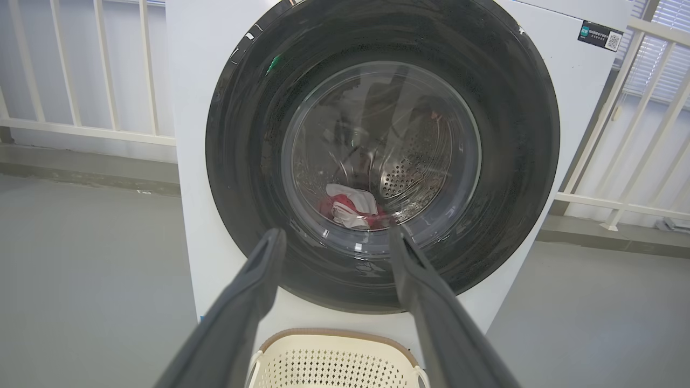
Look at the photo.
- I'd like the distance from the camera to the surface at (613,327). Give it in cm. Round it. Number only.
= 74
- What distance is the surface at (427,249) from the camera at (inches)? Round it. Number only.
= 16
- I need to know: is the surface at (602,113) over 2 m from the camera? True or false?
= false
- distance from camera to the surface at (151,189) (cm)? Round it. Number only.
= 103
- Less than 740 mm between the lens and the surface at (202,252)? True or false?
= true
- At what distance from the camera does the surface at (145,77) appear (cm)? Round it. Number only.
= 96
